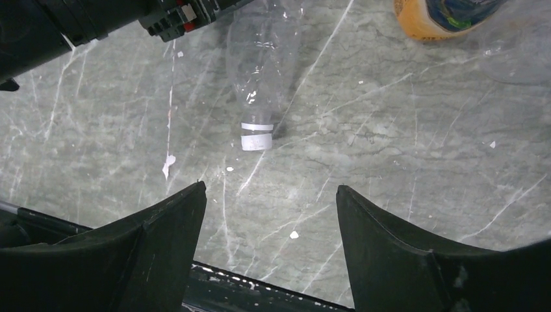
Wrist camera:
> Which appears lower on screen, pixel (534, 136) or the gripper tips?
The gripper tips
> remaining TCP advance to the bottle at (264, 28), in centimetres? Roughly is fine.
21 cm
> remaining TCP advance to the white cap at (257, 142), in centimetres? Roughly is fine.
13 cm
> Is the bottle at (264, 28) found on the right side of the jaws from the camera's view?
No
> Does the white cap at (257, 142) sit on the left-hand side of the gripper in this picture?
Yes
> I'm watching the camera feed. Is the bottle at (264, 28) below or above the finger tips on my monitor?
Above
